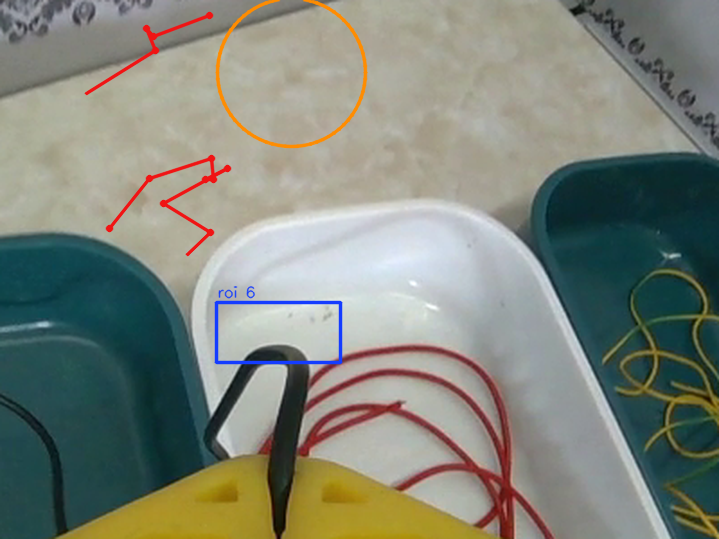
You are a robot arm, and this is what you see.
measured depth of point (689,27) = 575 millimeters
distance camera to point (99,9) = 344 millimeters
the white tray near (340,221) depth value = 308 millimeters
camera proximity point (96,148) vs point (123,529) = point (123,529)
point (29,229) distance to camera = 322 millimeters
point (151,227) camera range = 344 millimeters
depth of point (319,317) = 351 millimeters
